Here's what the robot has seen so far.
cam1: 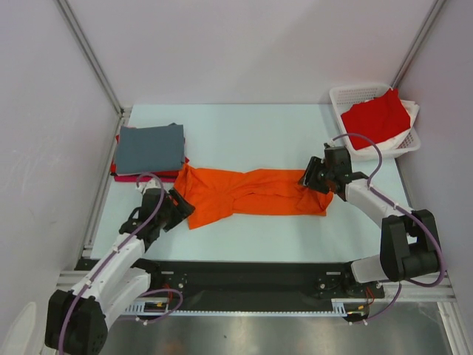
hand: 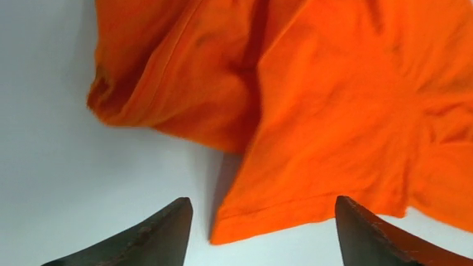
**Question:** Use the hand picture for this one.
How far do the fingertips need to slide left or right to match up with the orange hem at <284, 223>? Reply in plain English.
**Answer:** Best guess: 14 mm right.

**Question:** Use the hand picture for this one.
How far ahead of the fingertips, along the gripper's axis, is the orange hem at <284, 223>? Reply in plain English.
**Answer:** Close to 25 mm.

